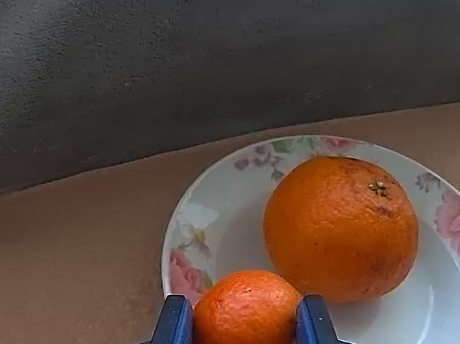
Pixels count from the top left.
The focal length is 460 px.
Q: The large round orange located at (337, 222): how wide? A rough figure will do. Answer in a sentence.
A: The real width of the large round orange located at (337, 222) is roughly 7cm.
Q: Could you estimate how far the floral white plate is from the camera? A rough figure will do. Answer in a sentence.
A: Relative to the camera, the floral white plate sits at a depth of 21cm.
